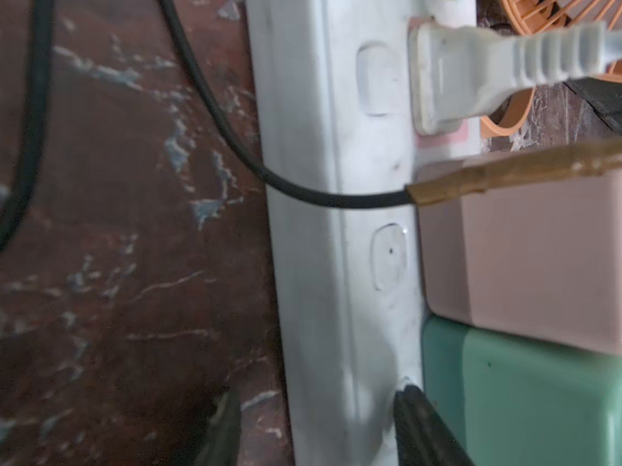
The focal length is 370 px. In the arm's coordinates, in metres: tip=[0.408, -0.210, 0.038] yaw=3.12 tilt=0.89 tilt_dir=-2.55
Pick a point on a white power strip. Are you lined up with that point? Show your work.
White power strip: pixel (333, 4)
Where the gripper would land if lowered straight down: (316, 400)
Error right in the image ≈ -0.006 m, after correcting for the viewing angle (in raw pixels, the point is right of the landing spot)
Error up in the image ≈ 0.090 m
Image right, in the arm's axes = (cos(yaw), sin(yaw)) = (cos(3.12), sin(3.12)) = (-1.000, 0.022)
Image up, in the arm's axes = (-sin(yaw), cos(yaw)) = (-0.022, -1.000)
Move = error right * image right + error up * image up = -0.006 * (-1.000, 0.022) + 0.090 * (-0.022, -1.000) = (0.004, -0.090) m
Target = tip + move = (0.408, -0.210) + (0.004, -0.090) = (0.412, -0.300) m
Length of the move = sqrt(0.004^2 + (-0.090)^2) = 0.090 m
Lined up (within 0.02 m)? 0.090 >= 0.02, so no
